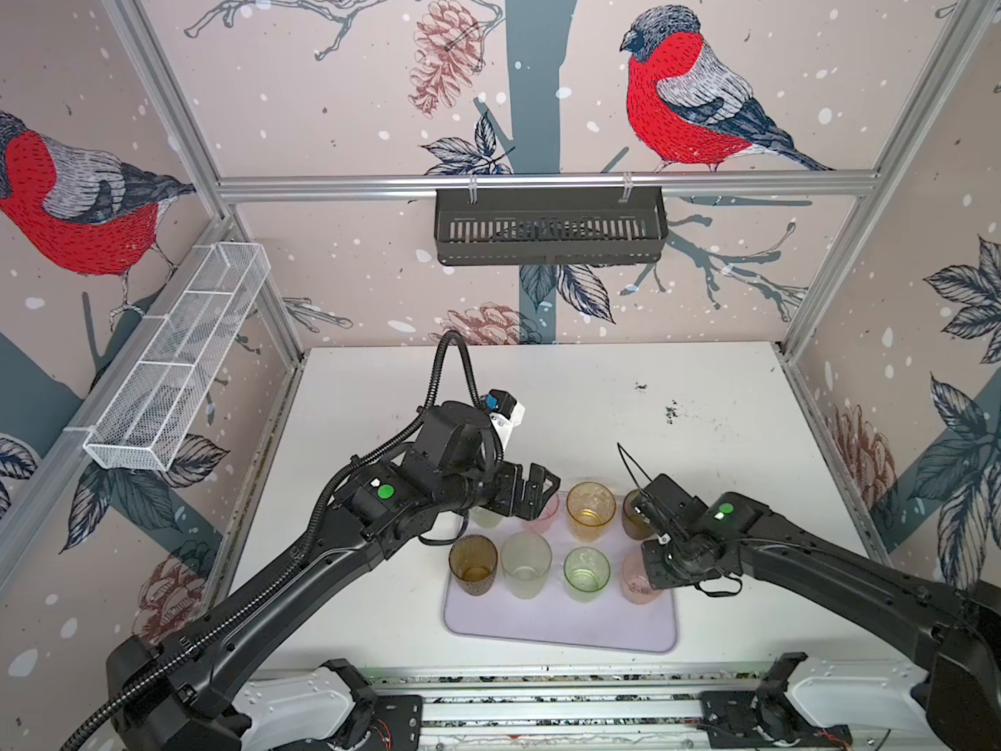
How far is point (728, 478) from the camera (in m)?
1.01
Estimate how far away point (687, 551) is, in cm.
60.5
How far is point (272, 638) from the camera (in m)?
0.43
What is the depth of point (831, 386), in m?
1.11
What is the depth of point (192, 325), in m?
0.84
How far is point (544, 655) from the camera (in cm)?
81.0
